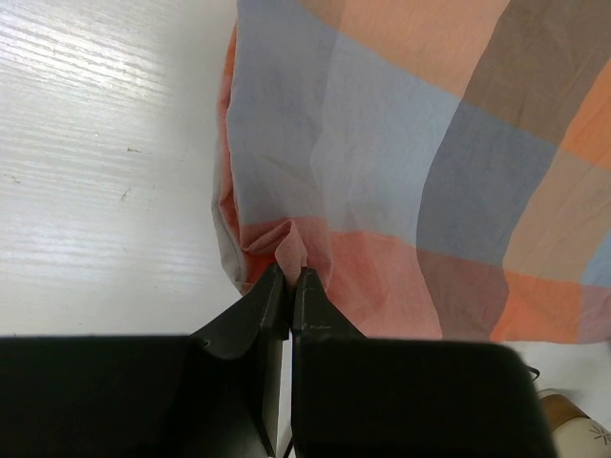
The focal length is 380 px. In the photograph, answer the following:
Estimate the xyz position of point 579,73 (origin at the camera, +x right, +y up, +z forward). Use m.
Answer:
(0.183, 0.106, 0.248)

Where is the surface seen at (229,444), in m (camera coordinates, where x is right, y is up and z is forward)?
(-0.012, -0.035, 0.061)

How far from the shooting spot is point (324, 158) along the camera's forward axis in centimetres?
21.8

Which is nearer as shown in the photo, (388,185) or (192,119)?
(192,119)

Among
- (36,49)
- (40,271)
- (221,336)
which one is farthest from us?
(40,271)

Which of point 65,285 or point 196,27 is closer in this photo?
point 196,27

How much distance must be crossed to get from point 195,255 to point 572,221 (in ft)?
0.977

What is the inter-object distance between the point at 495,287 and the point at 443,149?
0.131 metres

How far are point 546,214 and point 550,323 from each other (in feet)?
0.374

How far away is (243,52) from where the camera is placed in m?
0.186

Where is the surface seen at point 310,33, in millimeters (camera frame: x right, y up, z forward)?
(3, 102, 192)

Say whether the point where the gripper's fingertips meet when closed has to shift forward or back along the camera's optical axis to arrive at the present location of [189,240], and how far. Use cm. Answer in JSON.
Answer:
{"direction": "forward", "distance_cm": 8.0}

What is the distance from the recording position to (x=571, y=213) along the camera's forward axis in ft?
0.987

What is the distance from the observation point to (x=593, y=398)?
43.9cm

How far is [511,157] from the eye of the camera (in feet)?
0.860

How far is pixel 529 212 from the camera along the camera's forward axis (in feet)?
0.943

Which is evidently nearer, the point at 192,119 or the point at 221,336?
the point at 221,336

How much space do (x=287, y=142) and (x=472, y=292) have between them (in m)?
0.193

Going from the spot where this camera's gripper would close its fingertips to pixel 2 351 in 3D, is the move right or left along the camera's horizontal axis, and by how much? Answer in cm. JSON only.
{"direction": "left", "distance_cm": 2.1}

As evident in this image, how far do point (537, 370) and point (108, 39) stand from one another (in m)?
0.457

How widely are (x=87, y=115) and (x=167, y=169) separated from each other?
0.153 feet

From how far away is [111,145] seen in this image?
0.199 m

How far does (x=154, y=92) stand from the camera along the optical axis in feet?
0.639

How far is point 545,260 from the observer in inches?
12.34

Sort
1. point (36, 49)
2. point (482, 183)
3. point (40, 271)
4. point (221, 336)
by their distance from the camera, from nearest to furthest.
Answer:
point (221, 336), point (36, 49), point (40, 271), point (482, 183)

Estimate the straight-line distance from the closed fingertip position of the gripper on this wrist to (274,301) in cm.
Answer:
4.5

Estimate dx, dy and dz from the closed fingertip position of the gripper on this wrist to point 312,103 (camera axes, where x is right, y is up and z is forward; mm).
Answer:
(10, 87, 56)
